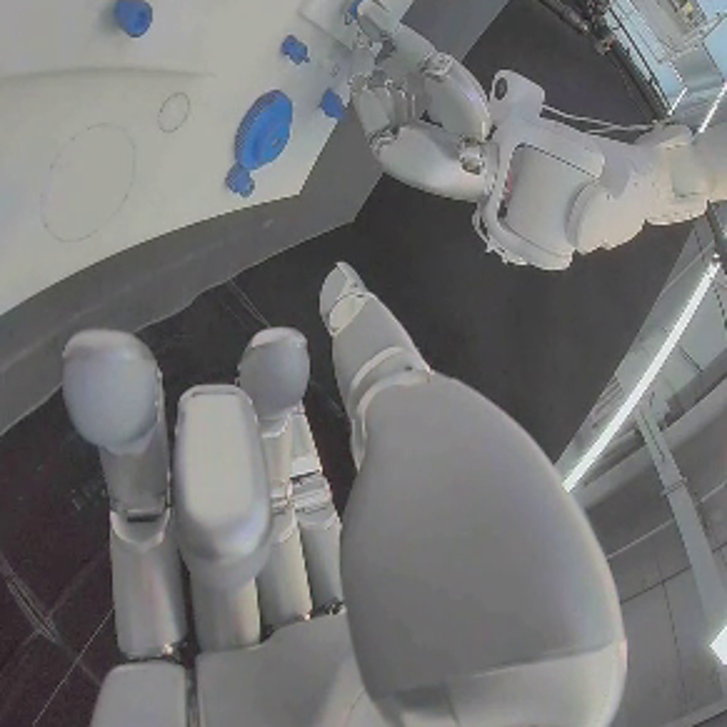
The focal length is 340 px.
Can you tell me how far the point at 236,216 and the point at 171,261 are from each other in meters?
0.089

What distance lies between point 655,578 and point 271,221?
245.7cm

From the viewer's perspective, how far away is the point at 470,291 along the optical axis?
1.114m

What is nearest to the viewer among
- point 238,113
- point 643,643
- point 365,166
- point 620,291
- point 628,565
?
point 238,113

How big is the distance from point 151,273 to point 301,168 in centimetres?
21.4

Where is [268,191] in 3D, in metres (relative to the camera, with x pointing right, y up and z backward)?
(-0.109, 0.161, -0.366)

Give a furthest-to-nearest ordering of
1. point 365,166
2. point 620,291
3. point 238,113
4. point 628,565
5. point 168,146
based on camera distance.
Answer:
point 628,565, point 620,291, point 365,166, point 238,113, point 168,146

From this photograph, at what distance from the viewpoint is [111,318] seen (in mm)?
243

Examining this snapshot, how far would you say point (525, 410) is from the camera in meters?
1.181

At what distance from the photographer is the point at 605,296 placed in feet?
3.385

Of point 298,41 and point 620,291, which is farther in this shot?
point 620,291

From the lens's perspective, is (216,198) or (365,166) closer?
(216,198)

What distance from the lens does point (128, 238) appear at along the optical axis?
208mm

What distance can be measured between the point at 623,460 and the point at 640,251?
1.615 m

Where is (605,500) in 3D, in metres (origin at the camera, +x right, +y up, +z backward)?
(1.815, -0.777, -2.023)

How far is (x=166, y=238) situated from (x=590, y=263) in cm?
123.0

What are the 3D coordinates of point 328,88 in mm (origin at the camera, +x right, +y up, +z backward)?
(-37, 232, -314)

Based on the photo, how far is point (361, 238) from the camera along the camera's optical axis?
111.9 cm

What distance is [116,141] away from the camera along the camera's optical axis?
0.148m

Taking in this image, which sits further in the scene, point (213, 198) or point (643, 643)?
point (643, 643)

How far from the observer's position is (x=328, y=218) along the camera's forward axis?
660mm

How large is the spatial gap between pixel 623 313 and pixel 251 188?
4.272ft

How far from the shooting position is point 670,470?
60.77 inches
